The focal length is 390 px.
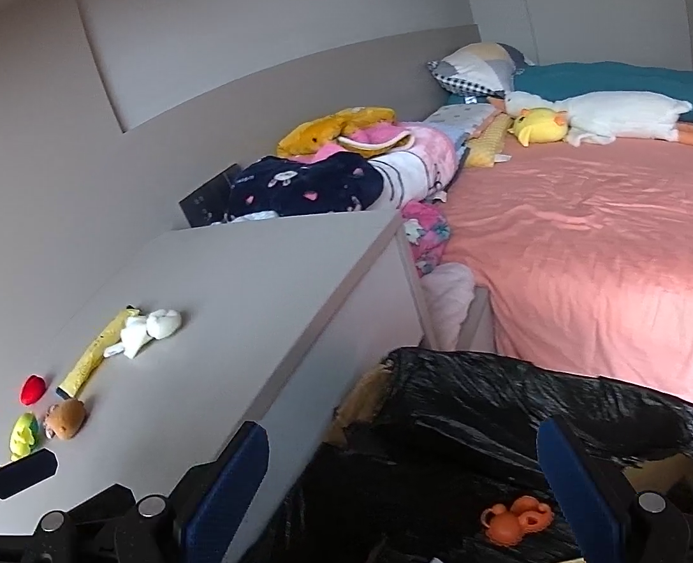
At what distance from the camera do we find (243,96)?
816mm

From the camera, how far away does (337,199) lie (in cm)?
61.8

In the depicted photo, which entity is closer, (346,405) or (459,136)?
(346,405)

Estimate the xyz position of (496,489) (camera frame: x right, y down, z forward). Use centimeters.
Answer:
(16.7, 23.6, 37.6)

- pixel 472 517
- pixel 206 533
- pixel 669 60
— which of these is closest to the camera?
pixel 206 533

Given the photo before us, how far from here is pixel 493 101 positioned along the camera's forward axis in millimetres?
1495

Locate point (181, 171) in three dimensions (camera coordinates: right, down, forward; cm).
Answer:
(-33.4, -22.3, 71.4)

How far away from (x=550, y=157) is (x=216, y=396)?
1.22m

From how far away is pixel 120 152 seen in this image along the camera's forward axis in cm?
59.9

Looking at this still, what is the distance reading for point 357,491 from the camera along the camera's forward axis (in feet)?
1.12

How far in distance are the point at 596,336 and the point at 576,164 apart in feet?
2.05

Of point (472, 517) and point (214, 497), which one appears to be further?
point (472, 517)

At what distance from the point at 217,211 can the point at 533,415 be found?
0.70 metres

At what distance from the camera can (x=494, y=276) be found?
751 mm

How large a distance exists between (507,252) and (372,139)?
0.40 meters

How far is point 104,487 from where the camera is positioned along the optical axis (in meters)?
0.23

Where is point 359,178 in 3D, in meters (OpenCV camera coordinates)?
(0.019, -0.174, 0.650)

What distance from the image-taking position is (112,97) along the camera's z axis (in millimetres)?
564

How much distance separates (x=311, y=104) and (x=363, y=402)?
0.89m

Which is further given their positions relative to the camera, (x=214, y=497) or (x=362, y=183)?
(x=362, y=183)

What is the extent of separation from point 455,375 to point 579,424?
0.12 meters

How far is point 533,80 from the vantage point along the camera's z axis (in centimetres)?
144.7

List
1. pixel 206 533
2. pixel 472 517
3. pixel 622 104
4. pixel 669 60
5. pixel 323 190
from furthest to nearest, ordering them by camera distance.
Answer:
1. pixel 669 60
2. pixel 622 104
3. pixel 323 190
4. pixel 472 517
5. pixel 206 533
